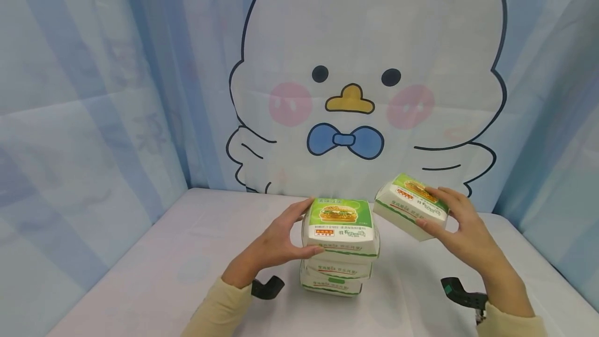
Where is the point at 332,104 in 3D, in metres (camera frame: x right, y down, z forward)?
(0.091, -0.189, 0.591)

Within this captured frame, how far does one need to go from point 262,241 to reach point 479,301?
336mm

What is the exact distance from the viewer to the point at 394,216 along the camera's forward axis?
403 millimetres

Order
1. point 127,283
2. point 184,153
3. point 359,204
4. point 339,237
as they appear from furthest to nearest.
point 184,153, point 127,283, point 359,204, point 339,237

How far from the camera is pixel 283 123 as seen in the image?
60.3cm

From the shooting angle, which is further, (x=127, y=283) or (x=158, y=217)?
(x=158, y=217)

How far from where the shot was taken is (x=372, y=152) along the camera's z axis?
625mm

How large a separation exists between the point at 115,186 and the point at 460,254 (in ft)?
2.222

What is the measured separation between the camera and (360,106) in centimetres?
58.1

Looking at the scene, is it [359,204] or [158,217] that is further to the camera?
[158,217]

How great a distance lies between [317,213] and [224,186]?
44.0 cm

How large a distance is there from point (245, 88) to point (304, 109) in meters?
0.169

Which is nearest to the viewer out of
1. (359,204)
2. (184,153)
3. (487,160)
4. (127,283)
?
(359,204)

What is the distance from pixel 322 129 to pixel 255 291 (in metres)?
0.447

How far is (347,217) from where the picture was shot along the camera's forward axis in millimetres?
384

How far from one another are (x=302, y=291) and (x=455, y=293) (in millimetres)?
265

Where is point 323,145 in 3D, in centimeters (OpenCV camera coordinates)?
(7.2, -7.9, 64.1)

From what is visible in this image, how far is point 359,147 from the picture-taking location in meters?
0.635

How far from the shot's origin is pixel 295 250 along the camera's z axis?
359 millimetres

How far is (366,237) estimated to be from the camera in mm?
347

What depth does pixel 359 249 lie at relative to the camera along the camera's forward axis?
1.145 ft

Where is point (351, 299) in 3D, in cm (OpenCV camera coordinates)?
(10.8, 28.5, 45.4)

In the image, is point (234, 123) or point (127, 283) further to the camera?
point (234, 123)
